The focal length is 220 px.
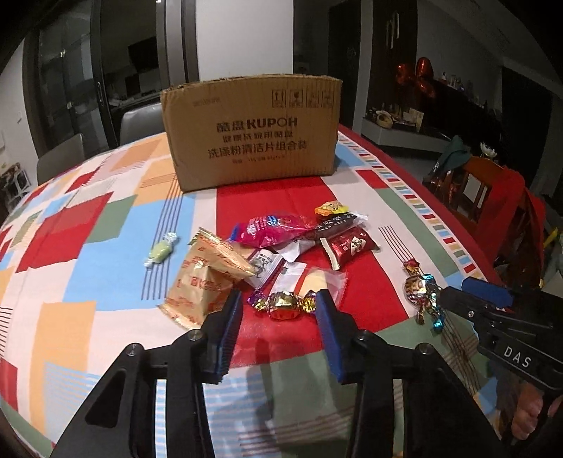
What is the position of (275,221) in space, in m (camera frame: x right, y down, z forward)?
(-0.003, -0.016, 0.198)

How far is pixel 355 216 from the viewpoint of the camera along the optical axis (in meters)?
0.230

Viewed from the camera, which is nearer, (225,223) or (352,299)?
(352,299)

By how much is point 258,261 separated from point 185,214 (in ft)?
0.432

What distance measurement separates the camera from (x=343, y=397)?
11.8cm

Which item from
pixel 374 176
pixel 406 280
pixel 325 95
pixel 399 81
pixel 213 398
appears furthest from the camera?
pixel 399 81

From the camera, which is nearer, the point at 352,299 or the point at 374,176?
the point at 352,299

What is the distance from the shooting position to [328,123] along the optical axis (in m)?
0.257

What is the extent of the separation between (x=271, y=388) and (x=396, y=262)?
0.170 meters

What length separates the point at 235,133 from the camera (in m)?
0.246

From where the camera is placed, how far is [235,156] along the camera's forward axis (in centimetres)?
27.1

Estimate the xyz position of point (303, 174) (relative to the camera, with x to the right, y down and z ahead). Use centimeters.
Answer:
(3.6, -9.7, 31.3)

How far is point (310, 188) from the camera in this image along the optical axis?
29.7cm

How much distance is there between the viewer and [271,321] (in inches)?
6.44

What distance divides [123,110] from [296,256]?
3741mm

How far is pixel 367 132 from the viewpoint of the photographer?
2.102 meters

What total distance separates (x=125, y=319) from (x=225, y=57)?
4.686 ft

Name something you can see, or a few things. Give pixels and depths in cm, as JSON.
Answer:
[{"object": "pale green wrapped sweet", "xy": [160, 252], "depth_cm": 20.1}, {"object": "tan biscuit packet", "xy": [202, 278], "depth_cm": 14.8}, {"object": "pink wrapper", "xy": [270, 227], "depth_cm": 19.7}, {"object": "dark red packet", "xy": [350, 246], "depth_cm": 19.6}, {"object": "gold foil-wrapped candy", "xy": [283, 303], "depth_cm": 15.7}, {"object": "cardboard box", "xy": [251, 129], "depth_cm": 24.6}]
